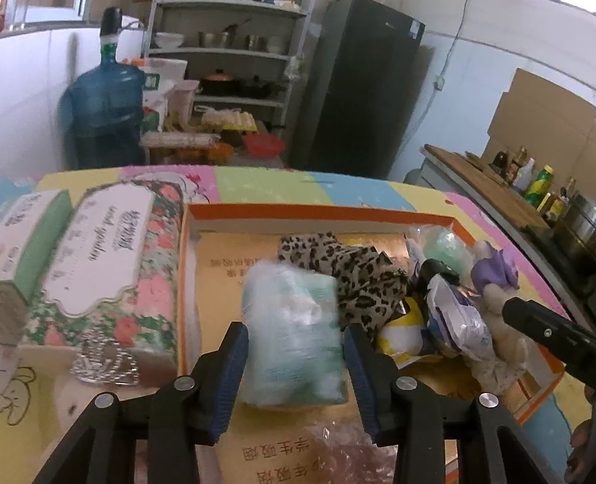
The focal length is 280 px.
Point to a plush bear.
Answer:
(64, 401)

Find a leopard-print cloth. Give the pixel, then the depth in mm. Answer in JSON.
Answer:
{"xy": [345, 261], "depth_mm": 171}

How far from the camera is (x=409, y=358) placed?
146mm

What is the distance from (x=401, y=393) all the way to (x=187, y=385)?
6.3cm

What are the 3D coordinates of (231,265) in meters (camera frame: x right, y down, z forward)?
(-0.051, 0.018, 0.211)

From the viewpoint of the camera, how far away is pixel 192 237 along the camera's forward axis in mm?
216

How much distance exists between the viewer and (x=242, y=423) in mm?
123

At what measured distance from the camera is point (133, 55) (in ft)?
3.72

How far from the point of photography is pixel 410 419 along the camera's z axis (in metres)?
0.06

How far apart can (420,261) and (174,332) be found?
0.550 feet

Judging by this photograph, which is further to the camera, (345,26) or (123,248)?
(345,26)

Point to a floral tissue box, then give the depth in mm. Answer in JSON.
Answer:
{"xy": [109, 256], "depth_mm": 120}

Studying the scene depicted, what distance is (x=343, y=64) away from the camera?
4.907 ft

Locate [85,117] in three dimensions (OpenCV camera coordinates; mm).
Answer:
(-666, -404, 628)

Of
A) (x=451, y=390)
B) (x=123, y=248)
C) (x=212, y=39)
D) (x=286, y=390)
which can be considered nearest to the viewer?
(x=286, y=390)

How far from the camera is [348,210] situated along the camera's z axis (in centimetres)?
26.1

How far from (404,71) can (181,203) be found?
6.492 ft

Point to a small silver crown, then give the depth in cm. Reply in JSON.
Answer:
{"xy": [104, 362], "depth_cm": 8.3}

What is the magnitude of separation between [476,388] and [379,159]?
83.20 inches

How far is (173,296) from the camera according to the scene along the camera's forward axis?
0.13 metres

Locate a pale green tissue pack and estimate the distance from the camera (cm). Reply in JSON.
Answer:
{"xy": [290, 333], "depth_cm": 11.7}

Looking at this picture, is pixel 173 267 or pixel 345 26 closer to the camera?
pixel 173 267

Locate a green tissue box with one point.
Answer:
(18, 247)
